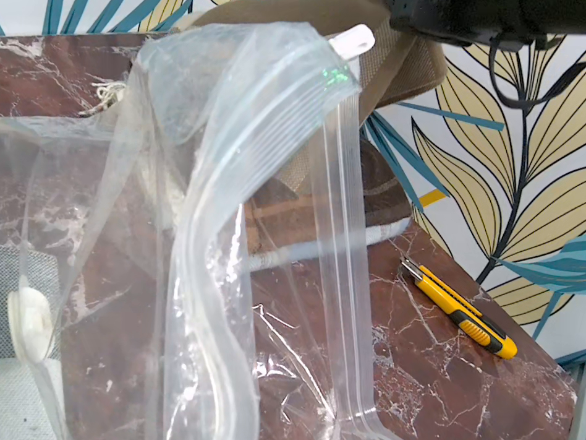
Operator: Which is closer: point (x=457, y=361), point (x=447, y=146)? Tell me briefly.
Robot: Looks like point (x=457, y=361).
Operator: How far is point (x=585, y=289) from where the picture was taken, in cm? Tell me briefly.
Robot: Approximately 64.0 centimetres.
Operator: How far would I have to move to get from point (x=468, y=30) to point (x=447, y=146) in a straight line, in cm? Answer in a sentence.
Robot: It comes to 36.9 centimetres.
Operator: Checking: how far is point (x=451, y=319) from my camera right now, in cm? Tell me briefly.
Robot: About 54.6 centimetres.
